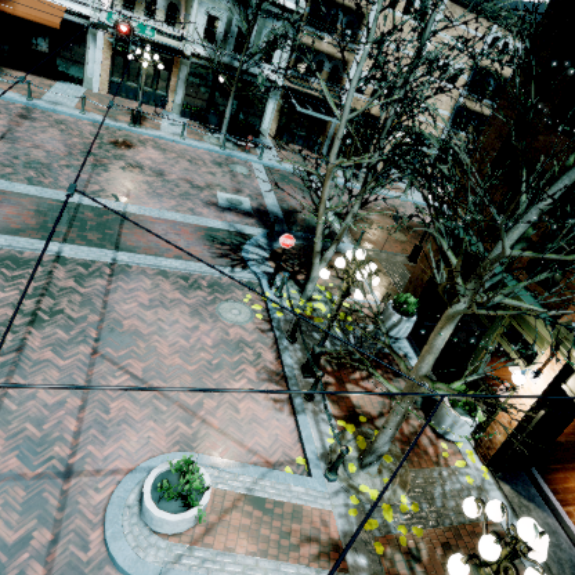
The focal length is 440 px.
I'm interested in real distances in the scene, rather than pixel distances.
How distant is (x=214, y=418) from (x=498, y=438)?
6434mm

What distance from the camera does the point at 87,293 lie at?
1169cm

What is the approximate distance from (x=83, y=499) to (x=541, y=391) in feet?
28.7

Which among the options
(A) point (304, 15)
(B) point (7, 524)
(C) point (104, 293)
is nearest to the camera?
(B) point (7, 524)

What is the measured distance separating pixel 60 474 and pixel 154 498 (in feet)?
5.70

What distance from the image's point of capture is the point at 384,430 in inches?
341

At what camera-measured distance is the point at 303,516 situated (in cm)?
820

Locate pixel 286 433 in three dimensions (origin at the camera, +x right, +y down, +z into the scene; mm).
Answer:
(53, 3124, 9760)

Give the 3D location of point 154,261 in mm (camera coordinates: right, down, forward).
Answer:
(-3787, -777, 13575)

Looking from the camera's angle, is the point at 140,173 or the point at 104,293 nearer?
the point at 104,293

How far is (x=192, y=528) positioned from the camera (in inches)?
299

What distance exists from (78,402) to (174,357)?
2187 millimetres

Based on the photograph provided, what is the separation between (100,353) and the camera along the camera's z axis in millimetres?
10242

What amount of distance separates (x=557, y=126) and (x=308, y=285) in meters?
7.94

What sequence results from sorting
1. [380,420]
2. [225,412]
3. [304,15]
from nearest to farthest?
[225,412]
[380,420]
[304,15]

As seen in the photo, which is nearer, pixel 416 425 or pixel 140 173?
pixel 416 425

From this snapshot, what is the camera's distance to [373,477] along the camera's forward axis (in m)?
9.21

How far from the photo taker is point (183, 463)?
771cm

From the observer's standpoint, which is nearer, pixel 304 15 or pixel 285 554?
pixel 285 554

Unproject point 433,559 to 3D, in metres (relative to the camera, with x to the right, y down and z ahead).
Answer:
(2.74, 5.02, 8.11)

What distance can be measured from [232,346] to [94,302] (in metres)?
3.47

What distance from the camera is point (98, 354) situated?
33.5 feet

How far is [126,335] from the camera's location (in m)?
10.9
